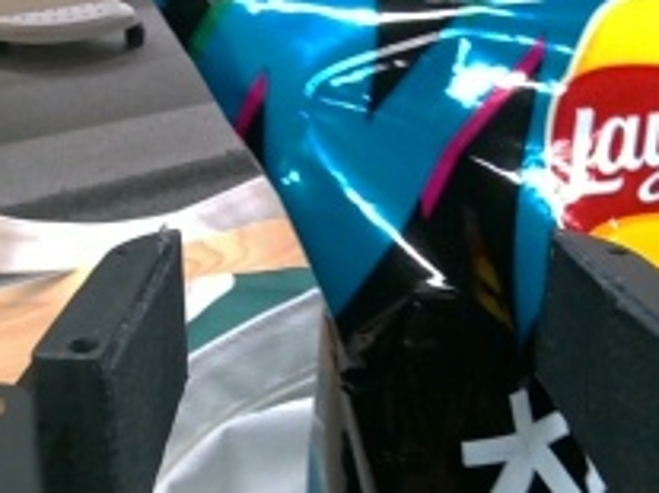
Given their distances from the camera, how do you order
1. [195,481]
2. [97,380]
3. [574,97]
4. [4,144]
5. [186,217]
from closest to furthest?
[97,380] < [574,97] < [195,481] < [186,217] < [4,144]

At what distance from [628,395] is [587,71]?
0.194 feet

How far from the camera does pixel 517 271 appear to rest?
3.59 inches

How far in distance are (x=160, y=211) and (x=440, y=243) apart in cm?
120.2

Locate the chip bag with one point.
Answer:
(600, 179)

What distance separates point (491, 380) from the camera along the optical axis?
9.0 centimetres

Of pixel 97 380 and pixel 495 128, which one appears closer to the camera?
pixel 97 380

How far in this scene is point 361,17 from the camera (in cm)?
10.5

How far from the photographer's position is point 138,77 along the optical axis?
1.602m

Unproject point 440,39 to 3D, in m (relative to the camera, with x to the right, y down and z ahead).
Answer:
(0.017, -0.032, 0.107)

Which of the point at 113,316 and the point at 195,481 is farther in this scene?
the point at 195,481

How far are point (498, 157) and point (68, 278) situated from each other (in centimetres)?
25.5

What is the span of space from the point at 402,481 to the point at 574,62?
0.071 meters

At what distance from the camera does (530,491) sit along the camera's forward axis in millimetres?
101

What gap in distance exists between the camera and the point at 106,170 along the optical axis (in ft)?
4.387

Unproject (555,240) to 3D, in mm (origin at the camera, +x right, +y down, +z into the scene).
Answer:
(28, -1, 89)

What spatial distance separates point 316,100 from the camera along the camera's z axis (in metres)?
0.099

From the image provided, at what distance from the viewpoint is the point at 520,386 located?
9.0 cm
